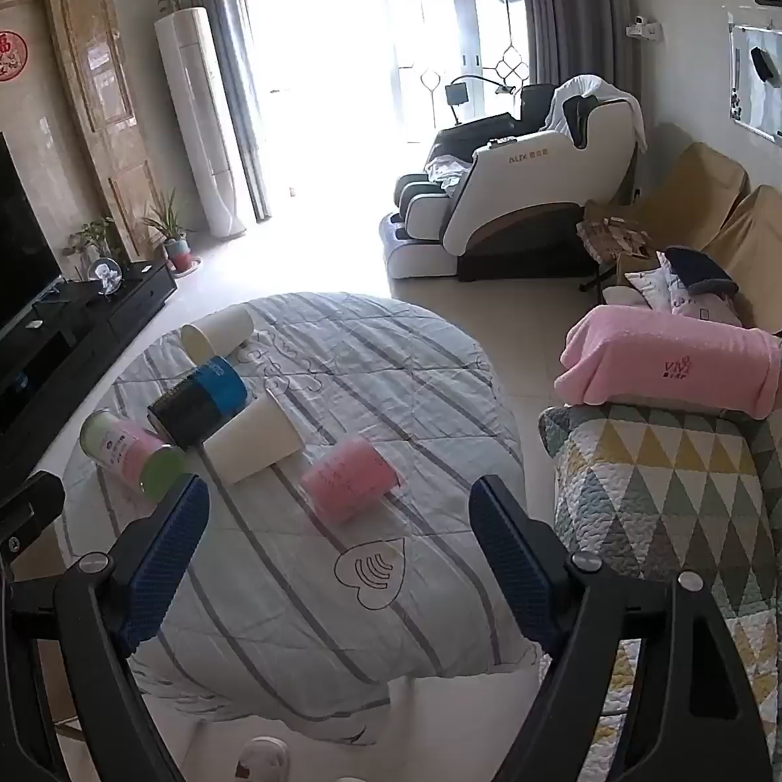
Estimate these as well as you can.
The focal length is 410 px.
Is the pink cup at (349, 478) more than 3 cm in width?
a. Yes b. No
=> a
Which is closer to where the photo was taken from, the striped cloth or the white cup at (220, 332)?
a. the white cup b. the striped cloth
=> b
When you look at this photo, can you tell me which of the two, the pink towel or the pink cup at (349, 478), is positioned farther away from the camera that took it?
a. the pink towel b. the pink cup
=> a
